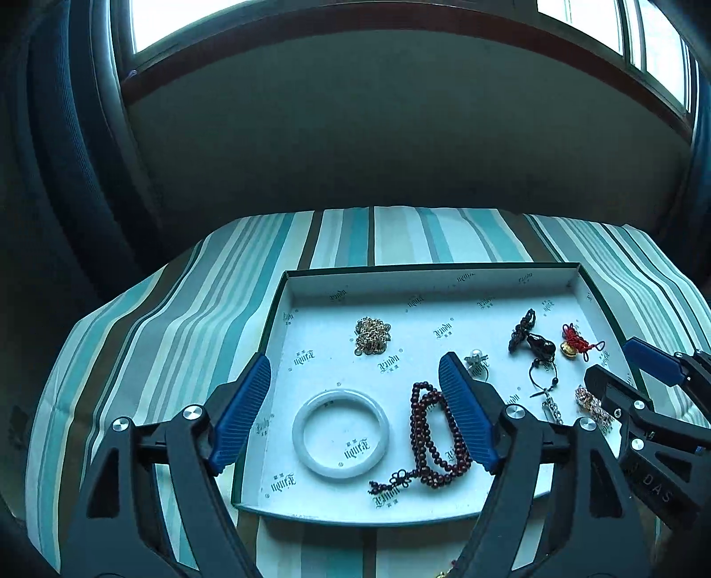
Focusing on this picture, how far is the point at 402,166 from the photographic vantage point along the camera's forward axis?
59.7cm

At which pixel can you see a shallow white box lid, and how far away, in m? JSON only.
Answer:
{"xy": [426, 291], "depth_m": 0.267}

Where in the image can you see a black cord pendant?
[533,340]

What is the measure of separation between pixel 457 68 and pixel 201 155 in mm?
646

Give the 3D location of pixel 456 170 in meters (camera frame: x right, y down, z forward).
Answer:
(0.251, -0.288, 0.594)

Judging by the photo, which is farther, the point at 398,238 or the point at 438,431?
the point at 398,238

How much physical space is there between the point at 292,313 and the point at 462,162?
559mm

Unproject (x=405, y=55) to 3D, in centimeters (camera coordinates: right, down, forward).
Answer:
(10.7, -48.4, 40.8)

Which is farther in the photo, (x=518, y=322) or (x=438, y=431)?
(x=518, y=322)

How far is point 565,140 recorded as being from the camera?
0.488 m

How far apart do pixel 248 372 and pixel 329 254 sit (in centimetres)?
27.1

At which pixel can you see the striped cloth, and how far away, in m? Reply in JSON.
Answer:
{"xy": [186, 311], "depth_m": 0.298}

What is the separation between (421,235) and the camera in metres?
0.349

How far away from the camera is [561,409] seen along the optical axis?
0.165 metres

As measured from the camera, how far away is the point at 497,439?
0.063 meters

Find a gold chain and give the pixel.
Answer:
(372, 334)

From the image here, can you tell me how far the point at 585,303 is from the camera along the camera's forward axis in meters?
0.226

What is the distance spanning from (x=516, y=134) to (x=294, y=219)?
1.862 ft

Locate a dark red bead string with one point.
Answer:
(433, 438)

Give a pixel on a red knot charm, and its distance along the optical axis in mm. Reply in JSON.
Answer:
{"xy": [578, 340], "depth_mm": 190}

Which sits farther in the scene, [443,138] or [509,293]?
[443,138]

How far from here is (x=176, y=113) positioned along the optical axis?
0.467 metres

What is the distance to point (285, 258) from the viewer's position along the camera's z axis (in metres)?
0.363
